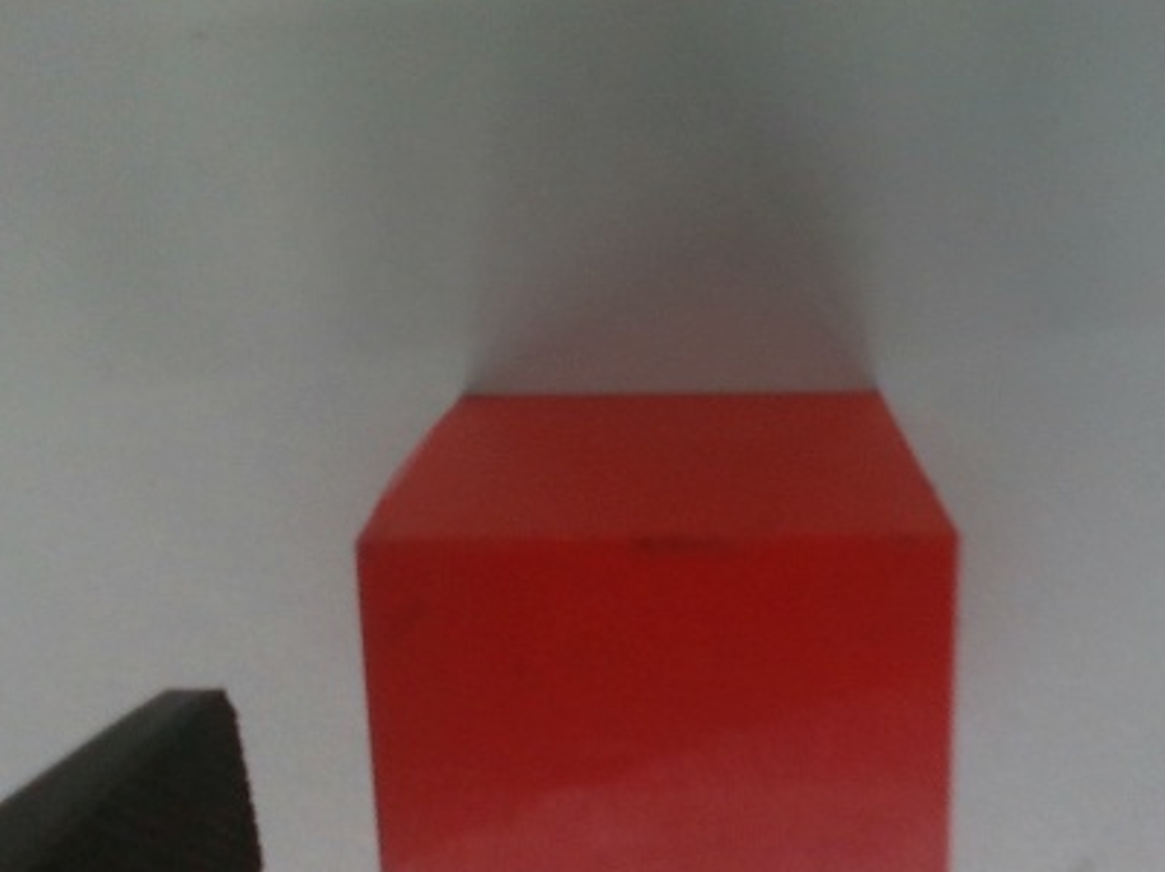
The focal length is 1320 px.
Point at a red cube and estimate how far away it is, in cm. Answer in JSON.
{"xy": [660, 560], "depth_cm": 11.3}
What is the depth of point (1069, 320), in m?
0.155
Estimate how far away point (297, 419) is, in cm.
15.8
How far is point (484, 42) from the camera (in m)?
0.147
